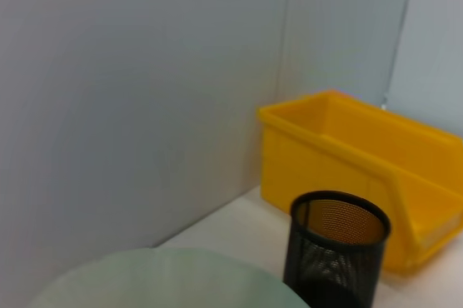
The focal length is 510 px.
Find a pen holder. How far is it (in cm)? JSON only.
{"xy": [335, 264], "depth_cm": 39.3}
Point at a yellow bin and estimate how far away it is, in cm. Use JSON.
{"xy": [363, 164], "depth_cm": 49.3}
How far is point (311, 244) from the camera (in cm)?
39.4
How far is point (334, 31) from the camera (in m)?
0.71
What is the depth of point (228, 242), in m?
0.55
